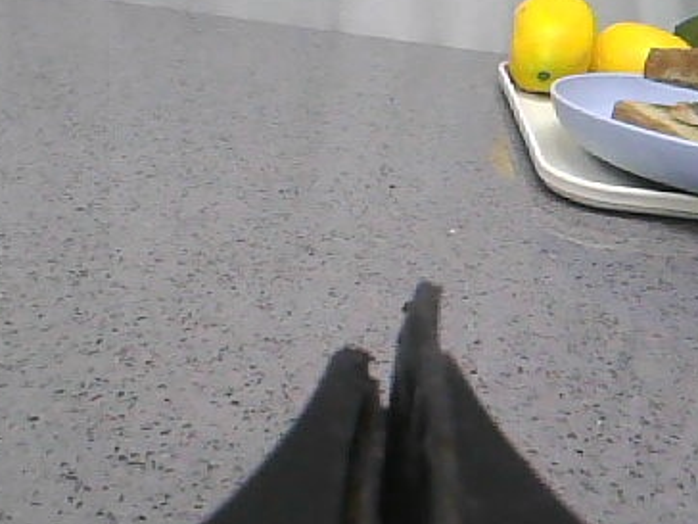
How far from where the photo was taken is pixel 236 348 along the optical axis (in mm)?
309

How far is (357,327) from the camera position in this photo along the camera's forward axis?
1.075ft

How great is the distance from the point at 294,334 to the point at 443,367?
210 millimetres

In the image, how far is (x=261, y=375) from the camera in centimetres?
29.6

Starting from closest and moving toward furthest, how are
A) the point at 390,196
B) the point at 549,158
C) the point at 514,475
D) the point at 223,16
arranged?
1. the point at 514,475
2. the point at 390,196
3. the point at 549,158
4. the point at 223,16

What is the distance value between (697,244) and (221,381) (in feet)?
0.810

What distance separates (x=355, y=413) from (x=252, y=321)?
22.5 cm

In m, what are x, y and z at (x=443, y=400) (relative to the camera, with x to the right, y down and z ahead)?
(0.010, 0.015, 0.103)

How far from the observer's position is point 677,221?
45.5 centimetres

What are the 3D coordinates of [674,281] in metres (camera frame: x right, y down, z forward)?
(0.137, 0.008, 0.391)

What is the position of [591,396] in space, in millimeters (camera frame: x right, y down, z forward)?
(78, 43, 301)

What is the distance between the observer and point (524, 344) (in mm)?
327

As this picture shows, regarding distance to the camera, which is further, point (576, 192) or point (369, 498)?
point (576, 192)

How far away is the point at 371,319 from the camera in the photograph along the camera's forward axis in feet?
1.095

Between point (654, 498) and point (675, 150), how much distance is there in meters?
0.209

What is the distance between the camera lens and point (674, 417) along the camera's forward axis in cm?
29.5

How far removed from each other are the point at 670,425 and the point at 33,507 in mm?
184

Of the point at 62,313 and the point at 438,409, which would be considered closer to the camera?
the point at 438,409

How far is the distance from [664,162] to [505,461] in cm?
36.8

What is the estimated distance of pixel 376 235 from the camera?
0.402 metres

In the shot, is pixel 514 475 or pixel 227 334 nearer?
pixel 514 475

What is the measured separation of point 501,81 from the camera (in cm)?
64.6

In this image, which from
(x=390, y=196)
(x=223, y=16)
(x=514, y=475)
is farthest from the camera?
(x=223, y=16)
